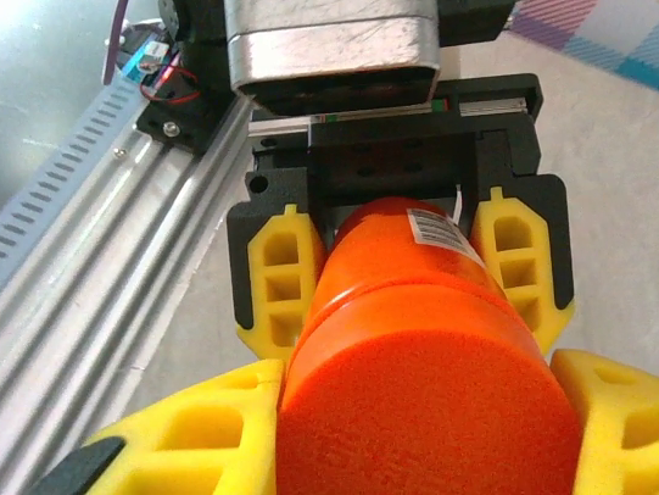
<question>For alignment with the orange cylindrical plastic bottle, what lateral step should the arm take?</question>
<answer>Right 0.006 metres.</answer>
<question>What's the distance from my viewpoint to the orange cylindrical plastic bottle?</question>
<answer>0.067 metres.</answer>
